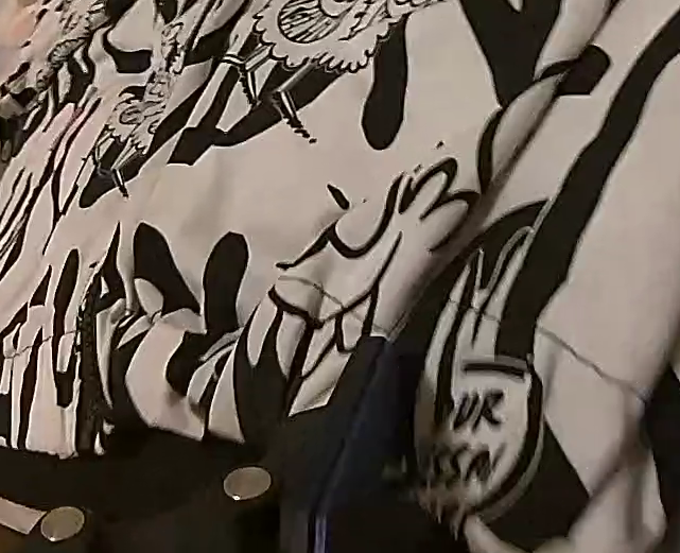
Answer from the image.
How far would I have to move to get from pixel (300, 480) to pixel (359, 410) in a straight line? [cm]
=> 1.9 cm.
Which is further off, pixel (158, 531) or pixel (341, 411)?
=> Pixel (341, 411).
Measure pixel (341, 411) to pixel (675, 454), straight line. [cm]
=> 6.0 cm.
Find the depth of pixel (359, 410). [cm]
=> 10.4 cm.
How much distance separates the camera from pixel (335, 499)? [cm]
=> 8.7 cm.
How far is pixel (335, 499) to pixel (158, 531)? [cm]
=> 2.5 cm.
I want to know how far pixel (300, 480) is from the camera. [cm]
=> 9.0 cm.
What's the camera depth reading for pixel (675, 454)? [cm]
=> 10.4 cm.
